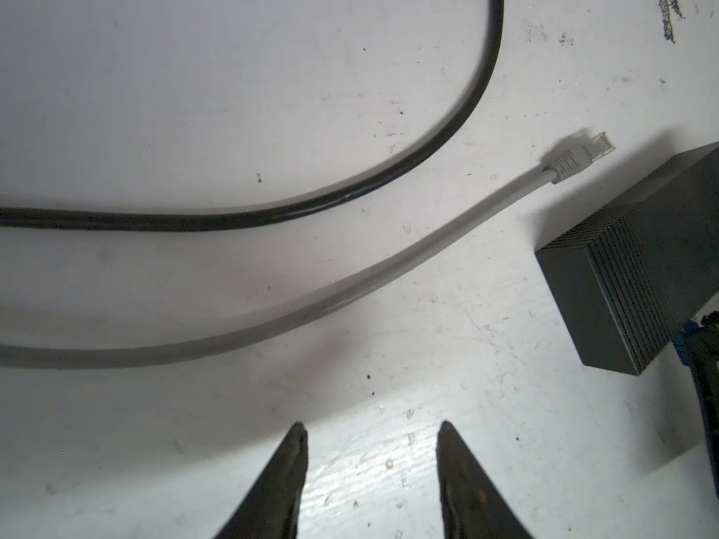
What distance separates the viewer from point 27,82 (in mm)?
110

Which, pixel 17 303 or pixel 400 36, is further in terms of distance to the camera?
pixel 400 36

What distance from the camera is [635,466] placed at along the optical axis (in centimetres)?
17.2

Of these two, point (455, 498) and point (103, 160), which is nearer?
point (455, 498)

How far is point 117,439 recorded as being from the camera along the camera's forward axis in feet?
0.367

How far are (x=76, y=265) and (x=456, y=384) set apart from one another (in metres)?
0.160

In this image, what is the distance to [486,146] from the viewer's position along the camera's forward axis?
0.157 m

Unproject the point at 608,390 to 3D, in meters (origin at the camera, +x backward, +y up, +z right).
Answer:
(-0.170, -0.065, 0.143)

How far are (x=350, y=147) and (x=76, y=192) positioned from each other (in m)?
0.104

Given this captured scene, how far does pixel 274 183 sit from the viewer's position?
129 millimetres

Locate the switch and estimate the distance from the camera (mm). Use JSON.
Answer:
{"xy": [655, 261], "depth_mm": 148}

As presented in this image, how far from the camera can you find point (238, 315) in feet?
0.404

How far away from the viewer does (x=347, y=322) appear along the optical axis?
134 mm

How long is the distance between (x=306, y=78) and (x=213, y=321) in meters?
0.105

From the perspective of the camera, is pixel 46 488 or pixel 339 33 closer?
pixel 46 488

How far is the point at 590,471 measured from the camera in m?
0.163

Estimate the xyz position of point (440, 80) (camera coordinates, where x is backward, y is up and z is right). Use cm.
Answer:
(-15.2, 9.1, 4.2)

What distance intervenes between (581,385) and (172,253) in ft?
0.690
